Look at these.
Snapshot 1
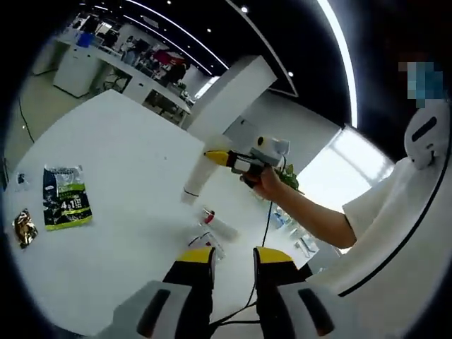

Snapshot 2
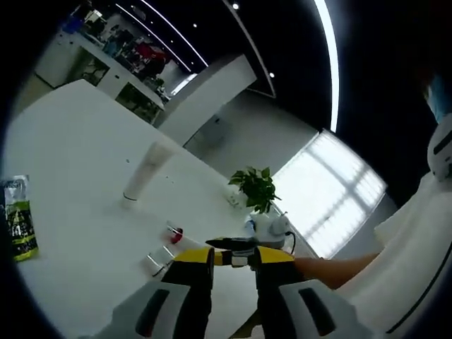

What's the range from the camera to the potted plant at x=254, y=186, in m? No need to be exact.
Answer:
1.1
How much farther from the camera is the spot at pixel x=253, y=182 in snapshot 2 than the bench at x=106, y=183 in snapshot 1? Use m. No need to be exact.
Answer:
0.8
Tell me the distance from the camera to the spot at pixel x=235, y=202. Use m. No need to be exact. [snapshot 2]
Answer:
1.1
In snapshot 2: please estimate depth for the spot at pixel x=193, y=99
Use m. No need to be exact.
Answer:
2.3
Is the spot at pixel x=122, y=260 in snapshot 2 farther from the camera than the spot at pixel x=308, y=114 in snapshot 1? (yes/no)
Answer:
no
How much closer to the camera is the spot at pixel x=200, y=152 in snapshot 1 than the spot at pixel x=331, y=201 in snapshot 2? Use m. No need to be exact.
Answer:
1.0
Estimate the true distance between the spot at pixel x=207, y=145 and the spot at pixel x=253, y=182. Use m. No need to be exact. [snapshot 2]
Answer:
2.6
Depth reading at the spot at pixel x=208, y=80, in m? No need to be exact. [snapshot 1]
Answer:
5.1
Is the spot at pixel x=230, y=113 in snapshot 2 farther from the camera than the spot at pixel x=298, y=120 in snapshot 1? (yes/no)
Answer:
yes
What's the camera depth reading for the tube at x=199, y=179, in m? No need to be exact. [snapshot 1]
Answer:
0.3
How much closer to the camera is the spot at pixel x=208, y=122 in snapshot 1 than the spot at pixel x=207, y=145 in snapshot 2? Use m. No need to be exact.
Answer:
0.7
